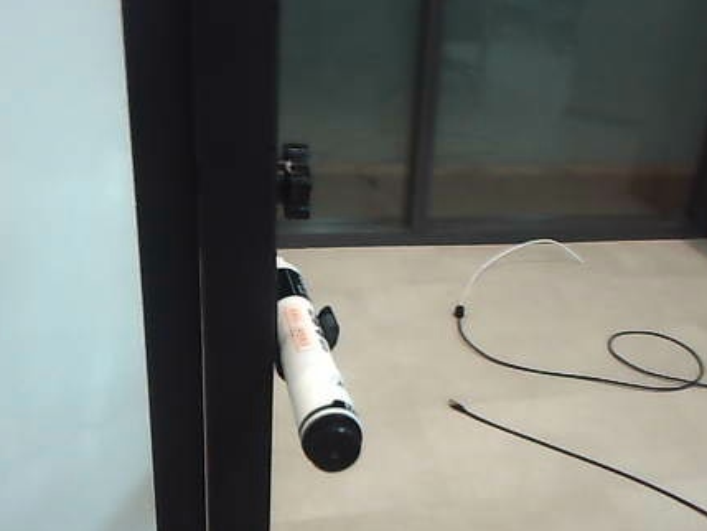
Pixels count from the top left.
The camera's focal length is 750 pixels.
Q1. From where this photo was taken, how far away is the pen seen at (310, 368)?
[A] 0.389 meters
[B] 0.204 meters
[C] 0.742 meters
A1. B

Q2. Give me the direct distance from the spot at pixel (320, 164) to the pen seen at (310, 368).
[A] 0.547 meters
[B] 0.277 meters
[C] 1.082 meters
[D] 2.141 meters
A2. D

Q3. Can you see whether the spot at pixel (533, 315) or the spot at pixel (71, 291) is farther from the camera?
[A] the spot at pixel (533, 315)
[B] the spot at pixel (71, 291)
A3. A

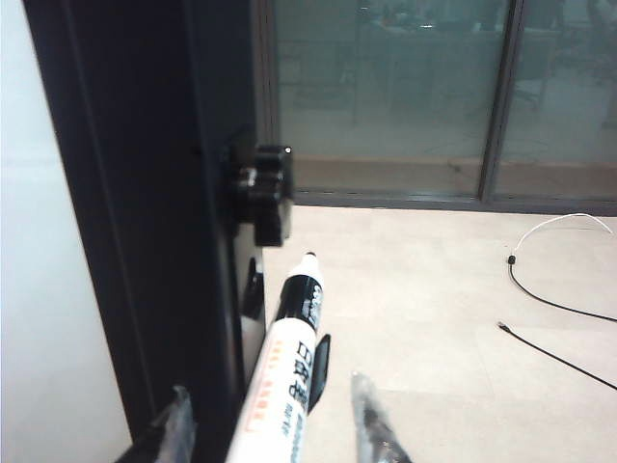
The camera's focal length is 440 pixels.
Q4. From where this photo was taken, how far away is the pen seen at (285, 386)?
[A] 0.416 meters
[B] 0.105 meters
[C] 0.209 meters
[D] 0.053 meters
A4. B

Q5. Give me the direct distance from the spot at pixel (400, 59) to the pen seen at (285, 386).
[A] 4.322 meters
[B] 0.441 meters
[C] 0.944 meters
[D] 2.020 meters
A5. D

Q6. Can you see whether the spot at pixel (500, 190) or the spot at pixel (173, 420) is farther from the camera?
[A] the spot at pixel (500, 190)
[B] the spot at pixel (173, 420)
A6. A

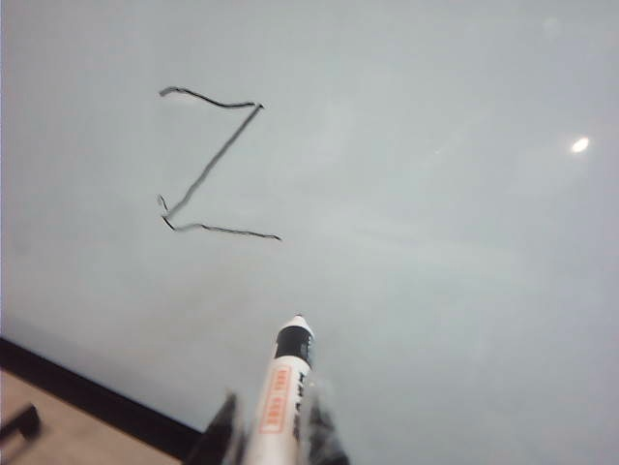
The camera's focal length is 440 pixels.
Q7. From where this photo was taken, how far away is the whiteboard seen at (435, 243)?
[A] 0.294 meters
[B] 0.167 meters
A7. A

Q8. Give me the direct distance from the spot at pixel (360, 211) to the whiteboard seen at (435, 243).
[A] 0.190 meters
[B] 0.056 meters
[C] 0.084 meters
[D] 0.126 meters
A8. B

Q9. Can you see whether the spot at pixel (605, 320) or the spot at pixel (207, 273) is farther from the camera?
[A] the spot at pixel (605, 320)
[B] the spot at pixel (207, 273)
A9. B

